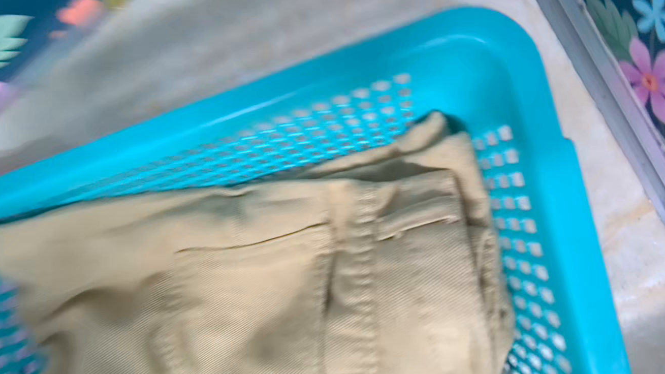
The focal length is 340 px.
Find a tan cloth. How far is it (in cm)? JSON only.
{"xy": [316, 289], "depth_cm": 21.7}
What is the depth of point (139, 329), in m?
0.215
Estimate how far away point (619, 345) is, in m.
0.145
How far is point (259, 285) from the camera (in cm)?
22.4
